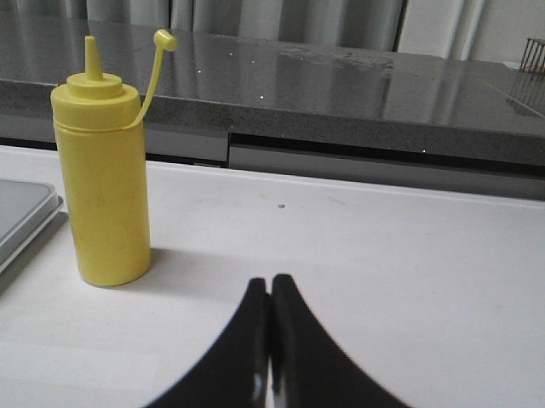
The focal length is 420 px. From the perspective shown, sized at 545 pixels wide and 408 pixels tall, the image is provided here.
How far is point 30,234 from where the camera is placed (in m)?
0.380

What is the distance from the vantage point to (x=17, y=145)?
0.611 metres

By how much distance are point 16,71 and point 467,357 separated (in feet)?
2.106

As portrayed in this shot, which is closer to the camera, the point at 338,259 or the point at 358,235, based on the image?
the point at 338,259

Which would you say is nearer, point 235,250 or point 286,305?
point 286,305

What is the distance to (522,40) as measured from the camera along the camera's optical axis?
40.71 inches

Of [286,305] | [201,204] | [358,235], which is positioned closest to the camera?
[286,305]

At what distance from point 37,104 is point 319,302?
455mm

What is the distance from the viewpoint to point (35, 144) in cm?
60.8

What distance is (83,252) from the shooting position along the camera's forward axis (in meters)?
0.344

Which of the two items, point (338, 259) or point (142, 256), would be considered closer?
point (142, 256)

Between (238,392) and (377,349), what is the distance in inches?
11.57

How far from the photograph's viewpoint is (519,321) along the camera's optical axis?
0.369 meters

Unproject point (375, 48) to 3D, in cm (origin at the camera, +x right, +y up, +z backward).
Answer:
(27.0, 37.8, -108.8)

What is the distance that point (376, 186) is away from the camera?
0.582m

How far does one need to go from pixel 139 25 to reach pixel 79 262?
89.7 centimetres

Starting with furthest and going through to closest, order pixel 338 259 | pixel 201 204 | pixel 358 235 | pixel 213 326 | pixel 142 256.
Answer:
pixel 201 204
pixel 358 235
pixel 338 259
pixel 142 256
pixel 213 326

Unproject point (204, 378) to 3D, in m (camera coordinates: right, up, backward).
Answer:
(-0.011, -0.030, -0.068)

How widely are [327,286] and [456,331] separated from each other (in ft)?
0.371

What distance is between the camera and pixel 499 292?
0.403 meters

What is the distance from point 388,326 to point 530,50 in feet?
3.157

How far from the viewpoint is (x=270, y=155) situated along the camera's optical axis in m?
0.593

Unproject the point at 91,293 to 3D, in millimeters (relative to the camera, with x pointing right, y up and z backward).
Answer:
(-151, -84, -356)
